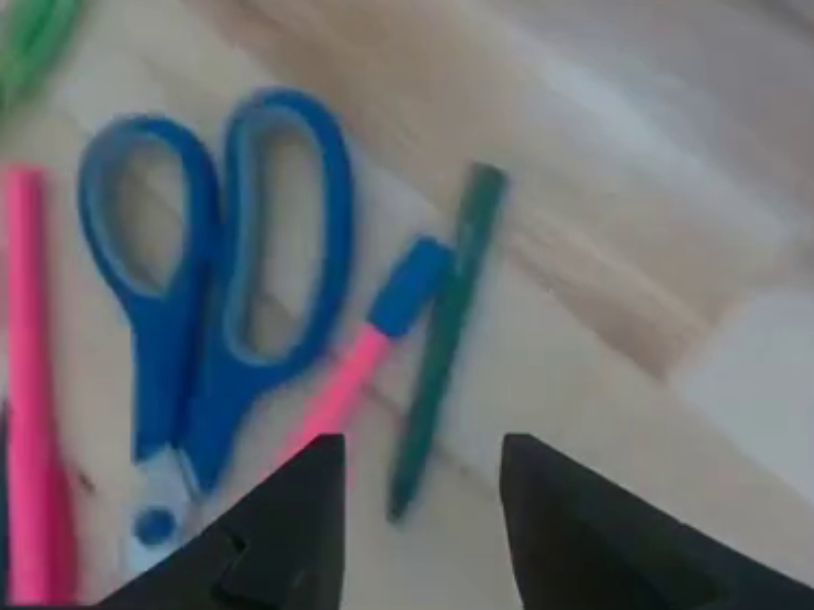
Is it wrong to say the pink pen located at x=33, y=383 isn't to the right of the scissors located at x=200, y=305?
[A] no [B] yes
A
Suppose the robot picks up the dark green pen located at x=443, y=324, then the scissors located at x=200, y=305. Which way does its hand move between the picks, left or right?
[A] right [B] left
B
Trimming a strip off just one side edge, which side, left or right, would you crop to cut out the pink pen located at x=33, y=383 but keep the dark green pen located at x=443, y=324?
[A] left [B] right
A
